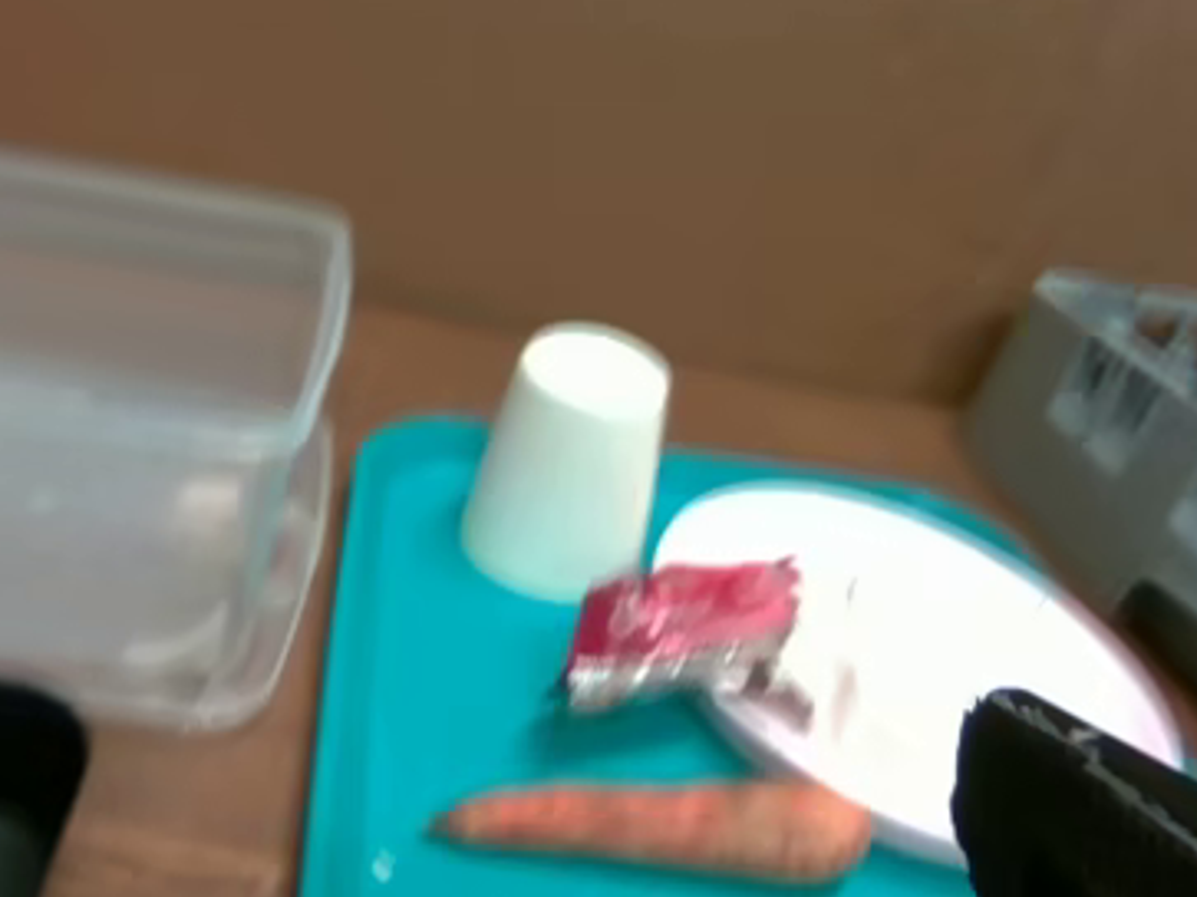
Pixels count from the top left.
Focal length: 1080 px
Is the white cup's width under 100 millimetres?
Answer:
Yes.
Which is the more faraway one, the teal plastic tray or the white cup?
Answer:
The white cup.
Could you work out the distance between the white cup @ 562,496 and the round pale plate @ 957,628?
Answer:
172 millimetres.
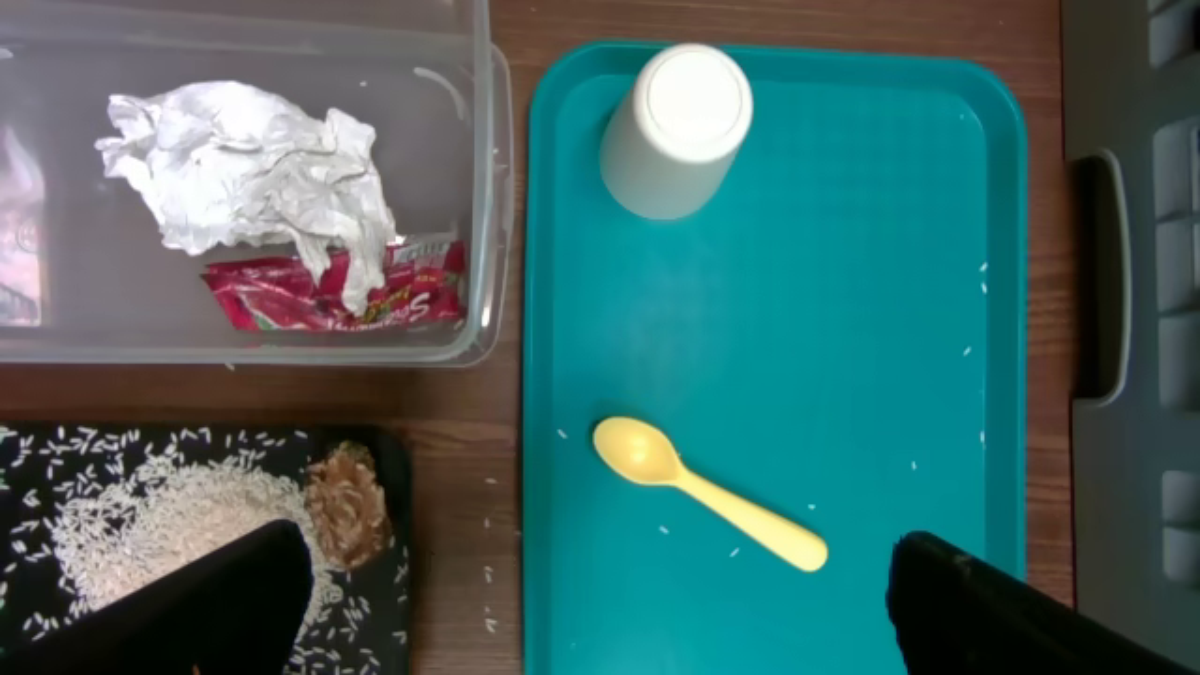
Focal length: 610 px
Which is the more faraway one, the white cup or the yellow spoon?
Answer:
The yellow spoon.
Could you work out the distance between the white cup @ 677,130 and the yellow spoon @ 634,449?
Answer:
174 millimetres.
